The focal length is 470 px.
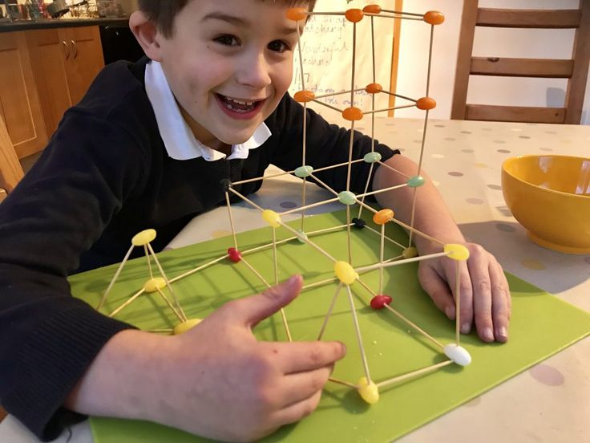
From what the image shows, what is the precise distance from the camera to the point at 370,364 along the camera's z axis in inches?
15.7

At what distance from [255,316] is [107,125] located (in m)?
0.34

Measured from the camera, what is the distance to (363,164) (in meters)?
0.82

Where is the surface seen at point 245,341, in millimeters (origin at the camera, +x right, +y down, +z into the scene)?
(-36, 88, 347)

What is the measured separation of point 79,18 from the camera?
2.87 m

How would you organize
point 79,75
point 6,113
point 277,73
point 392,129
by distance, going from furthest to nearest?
1. point 79,75
2. point 6,113
3. point 392,129
4. point 277,73

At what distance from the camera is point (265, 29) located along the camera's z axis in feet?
1.79

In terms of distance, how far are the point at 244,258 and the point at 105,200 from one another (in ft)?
0.56

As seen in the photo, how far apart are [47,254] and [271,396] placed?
10.5 inches

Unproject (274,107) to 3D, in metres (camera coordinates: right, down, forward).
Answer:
(-0.03, -0.17, 0.71)

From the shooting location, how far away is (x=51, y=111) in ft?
8.30

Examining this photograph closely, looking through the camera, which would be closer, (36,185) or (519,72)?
(36,185)

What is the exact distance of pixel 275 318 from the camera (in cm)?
46

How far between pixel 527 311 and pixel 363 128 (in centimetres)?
72

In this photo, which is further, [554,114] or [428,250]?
[554,114]

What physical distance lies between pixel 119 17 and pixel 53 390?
10.7ft

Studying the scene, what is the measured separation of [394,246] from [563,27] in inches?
46.5

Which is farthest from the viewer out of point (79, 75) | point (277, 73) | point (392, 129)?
point (79, 75)

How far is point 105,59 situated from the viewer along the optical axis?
2783 mm

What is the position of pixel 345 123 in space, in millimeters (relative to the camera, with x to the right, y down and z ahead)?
(139, -270, 1313)

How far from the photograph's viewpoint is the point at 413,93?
2697 millimetres

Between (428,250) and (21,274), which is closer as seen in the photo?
(21,274)

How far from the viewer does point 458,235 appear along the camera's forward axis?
0.60 m
